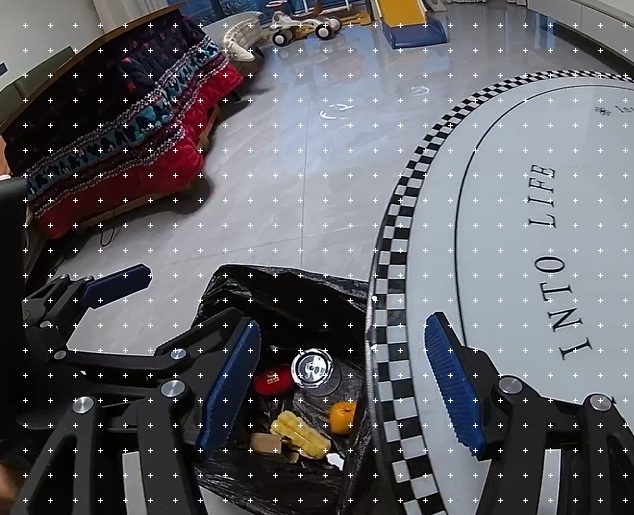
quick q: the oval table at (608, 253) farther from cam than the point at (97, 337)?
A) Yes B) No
B
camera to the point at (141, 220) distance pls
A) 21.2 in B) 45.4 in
B
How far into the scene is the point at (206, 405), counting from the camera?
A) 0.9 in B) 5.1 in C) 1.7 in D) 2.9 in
D
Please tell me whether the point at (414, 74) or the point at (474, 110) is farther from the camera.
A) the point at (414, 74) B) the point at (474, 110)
A
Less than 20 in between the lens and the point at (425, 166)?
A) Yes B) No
A
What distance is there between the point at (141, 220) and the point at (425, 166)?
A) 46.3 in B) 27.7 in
A
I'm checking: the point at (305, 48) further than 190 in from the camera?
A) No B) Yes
A
